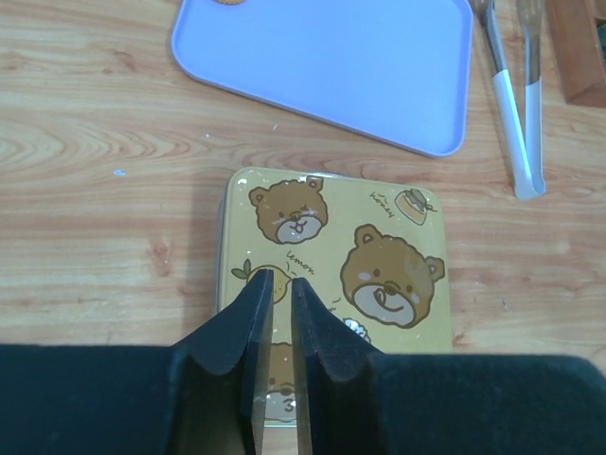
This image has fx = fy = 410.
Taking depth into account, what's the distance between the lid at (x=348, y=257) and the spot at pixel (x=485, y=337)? Estimated: 19.1 cm.
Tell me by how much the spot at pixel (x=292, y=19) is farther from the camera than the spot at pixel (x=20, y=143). 10.4 cm more distance.
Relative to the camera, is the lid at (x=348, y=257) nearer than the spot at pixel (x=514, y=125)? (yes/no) yes
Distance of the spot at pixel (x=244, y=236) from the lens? Around 29.5 cm.
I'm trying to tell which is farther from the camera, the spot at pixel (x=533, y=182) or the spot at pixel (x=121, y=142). The spot at pixel (x=533, y=182) is deeper.
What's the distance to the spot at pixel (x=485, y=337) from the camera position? Its depth is about 40.6 cm.
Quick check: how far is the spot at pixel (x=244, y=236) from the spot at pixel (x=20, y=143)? About 20.1 cm apart.
